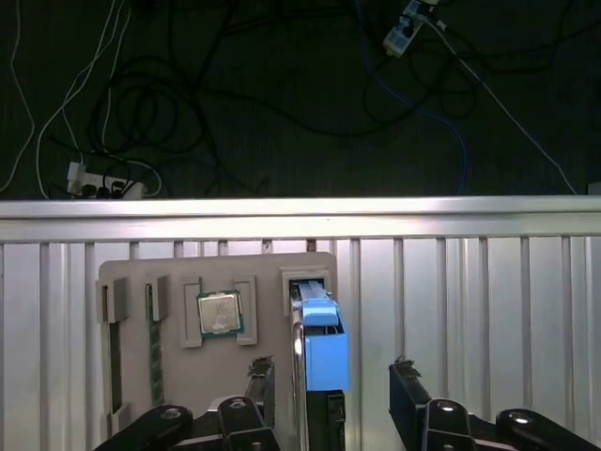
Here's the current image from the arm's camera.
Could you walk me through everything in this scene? A grey plate holding a square processor chip, a narrow green circuit board and a part with a blue handle rests on a ribbed metal surface. Black gripper parts reach in from the bottom edge. Beyond the metal edge, cables and power strips lie on a dark floor.
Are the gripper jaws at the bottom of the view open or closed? The jaws are apart, so they look open.
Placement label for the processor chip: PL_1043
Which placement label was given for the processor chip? PL_1043
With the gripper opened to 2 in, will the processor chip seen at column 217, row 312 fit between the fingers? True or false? true
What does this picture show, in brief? It shows black robot grippers over a grey holder of computer parts on a ribbed silver surface, with cables on the dark floor beyond.
